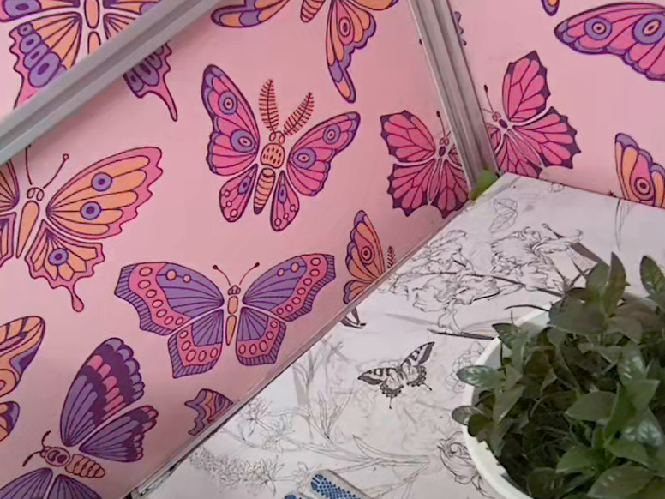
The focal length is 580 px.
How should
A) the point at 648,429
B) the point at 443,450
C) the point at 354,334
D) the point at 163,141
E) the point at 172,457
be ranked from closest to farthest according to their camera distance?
the point at 648,429 < the point at 443,450 < the point at 163,141 < the point at 354,334 < the point at 172,457

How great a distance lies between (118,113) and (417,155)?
0.41 metres

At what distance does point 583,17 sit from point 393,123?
0.25 metres

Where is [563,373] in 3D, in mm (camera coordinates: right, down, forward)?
(126, 66, 329)

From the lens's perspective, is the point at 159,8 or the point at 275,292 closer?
the point at 159,8

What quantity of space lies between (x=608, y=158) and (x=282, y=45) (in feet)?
1.28

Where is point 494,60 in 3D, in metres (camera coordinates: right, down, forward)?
(0.192, -0.210, 0.763)

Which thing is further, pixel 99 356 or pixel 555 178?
pixel 555 178

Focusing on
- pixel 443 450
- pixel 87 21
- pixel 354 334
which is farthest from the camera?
pixel 354 334

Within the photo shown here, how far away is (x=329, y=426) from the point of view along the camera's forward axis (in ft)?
2.02

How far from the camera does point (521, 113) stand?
777 millimetres

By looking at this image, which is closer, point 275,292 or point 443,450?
point 443,450

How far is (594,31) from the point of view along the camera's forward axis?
63.1cm

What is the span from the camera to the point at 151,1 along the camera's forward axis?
0.62 meters

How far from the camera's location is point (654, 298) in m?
0.31

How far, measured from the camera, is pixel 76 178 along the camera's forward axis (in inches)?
24.45

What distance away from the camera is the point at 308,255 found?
0.79m

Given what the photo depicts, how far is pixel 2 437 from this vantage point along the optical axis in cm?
64.2

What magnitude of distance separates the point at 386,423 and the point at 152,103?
1.348ft

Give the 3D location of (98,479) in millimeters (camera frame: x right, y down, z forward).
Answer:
(-312, 287, 715)

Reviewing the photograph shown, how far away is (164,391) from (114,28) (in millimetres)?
405

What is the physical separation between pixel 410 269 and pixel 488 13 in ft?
0.95

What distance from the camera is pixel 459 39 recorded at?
2.589ft
